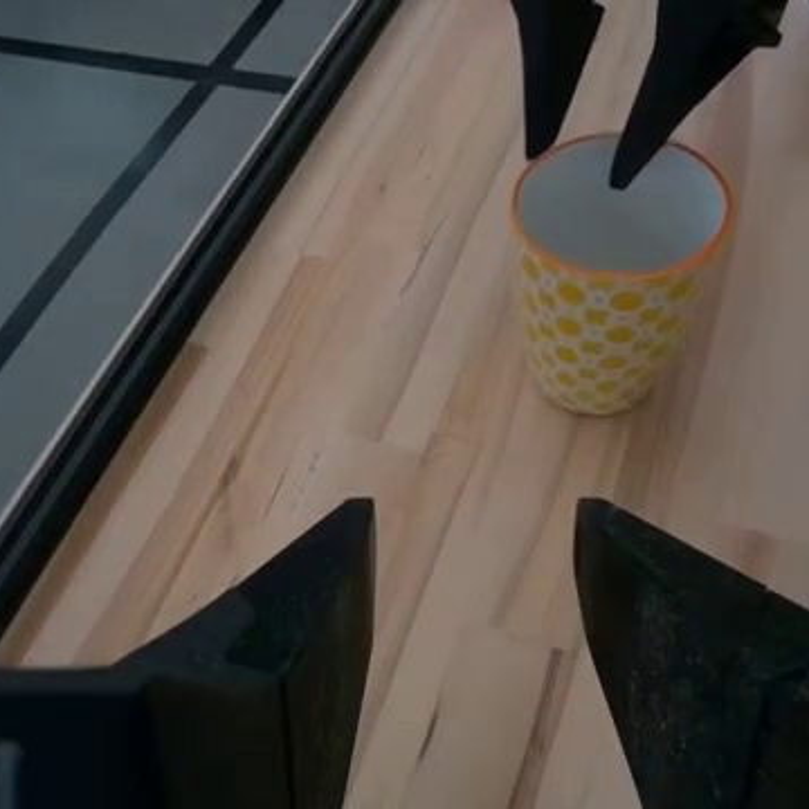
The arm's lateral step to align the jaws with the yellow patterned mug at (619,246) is 7.2 cm to the right.
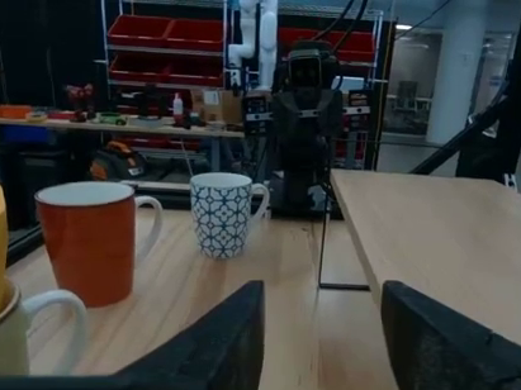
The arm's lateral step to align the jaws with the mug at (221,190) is 10.6 cm to the left.
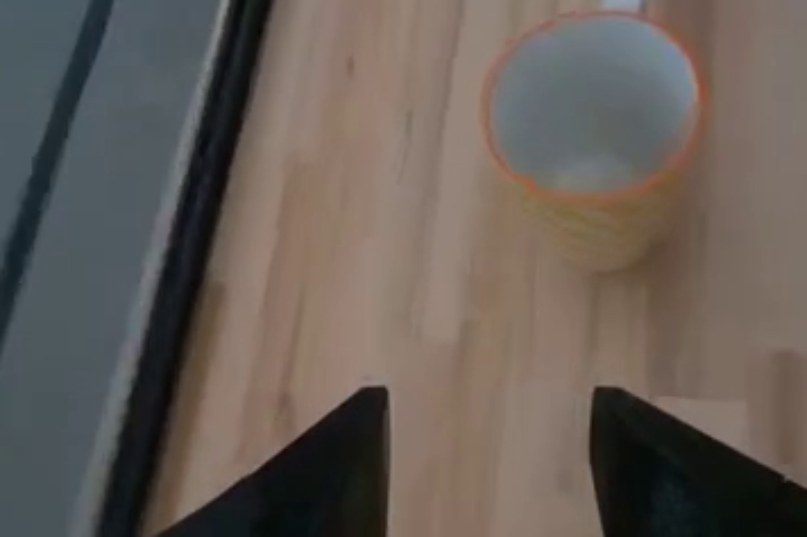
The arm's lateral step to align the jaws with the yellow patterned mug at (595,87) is 6.0 cm to the right.
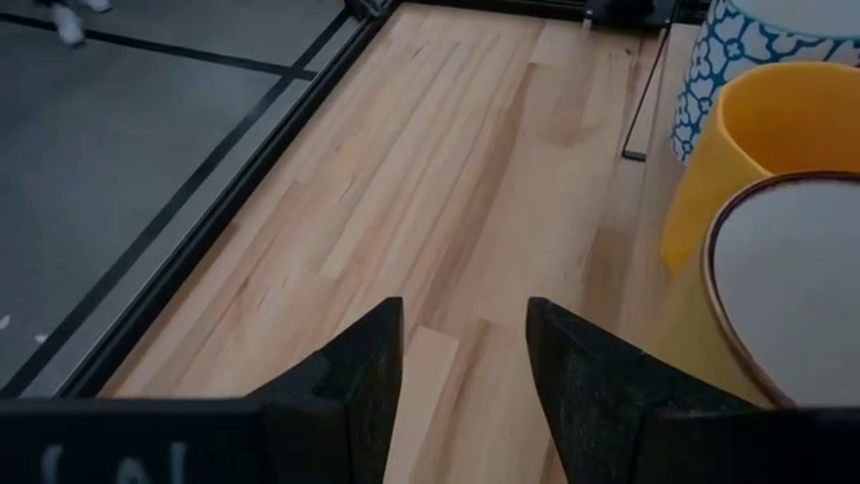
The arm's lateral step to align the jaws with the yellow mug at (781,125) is 16.0 cm to the right.
